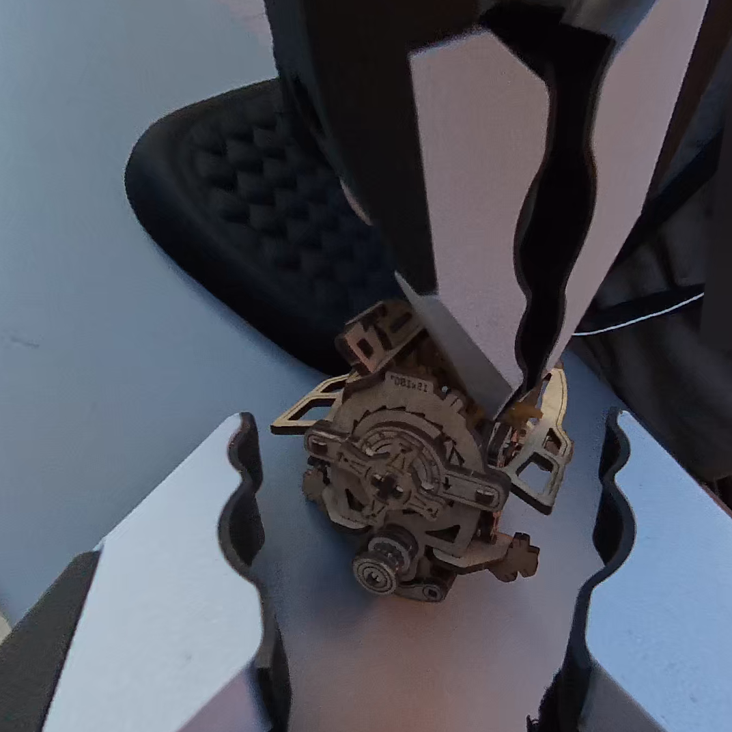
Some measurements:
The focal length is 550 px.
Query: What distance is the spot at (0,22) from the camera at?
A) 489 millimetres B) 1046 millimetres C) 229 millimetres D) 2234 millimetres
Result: C)
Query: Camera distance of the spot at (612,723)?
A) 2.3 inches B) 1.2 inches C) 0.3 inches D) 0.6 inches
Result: A)
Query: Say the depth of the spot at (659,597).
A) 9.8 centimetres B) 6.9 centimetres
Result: B)
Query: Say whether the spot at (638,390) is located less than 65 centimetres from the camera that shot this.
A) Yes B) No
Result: A)
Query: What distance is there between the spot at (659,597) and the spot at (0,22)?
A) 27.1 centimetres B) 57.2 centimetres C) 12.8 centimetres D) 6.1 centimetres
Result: A)
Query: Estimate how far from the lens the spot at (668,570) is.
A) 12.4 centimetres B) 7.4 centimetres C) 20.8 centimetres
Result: B)
